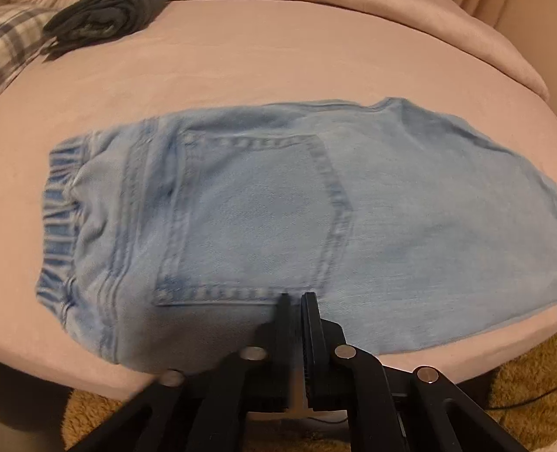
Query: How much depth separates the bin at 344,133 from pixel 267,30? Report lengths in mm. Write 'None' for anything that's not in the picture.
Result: None
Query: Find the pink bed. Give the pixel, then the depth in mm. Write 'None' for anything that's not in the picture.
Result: 296,60, 272 millimetres
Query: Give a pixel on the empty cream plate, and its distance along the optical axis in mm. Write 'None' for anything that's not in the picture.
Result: None
